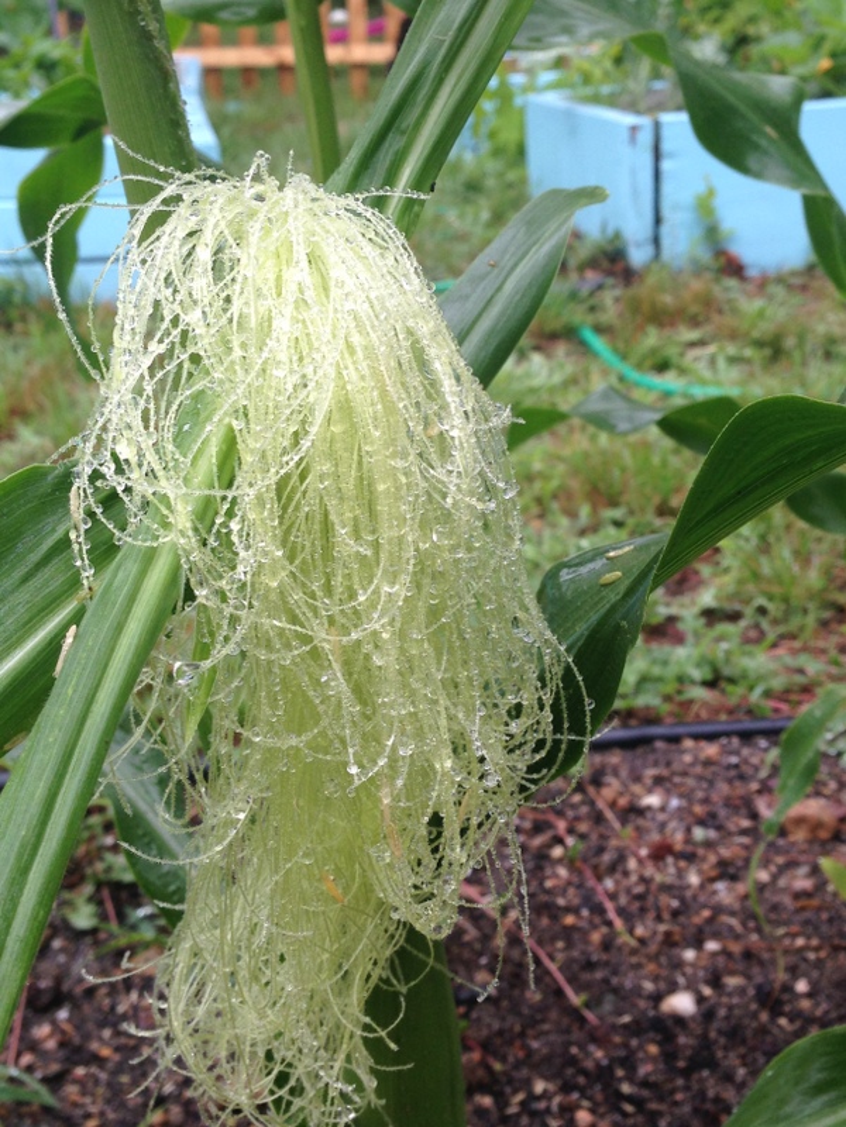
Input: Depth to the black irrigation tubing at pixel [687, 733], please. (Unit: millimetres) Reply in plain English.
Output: Maybe 1543 mm.
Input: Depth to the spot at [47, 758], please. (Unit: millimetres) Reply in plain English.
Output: Maybe 751 mm.
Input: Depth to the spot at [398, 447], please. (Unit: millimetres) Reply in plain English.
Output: Maybe 820 mm.
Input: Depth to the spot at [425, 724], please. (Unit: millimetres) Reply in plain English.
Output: Maybe 845 mm.
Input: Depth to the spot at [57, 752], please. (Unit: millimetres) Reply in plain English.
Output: Maybe 752 mm.
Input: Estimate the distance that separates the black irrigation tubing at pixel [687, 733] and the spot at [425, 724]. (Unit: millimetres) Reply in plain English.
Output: My estimate is 741 mm.
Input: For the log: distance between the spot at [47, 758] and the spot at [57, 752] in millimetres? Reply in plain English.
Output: It comes to 5 mm.
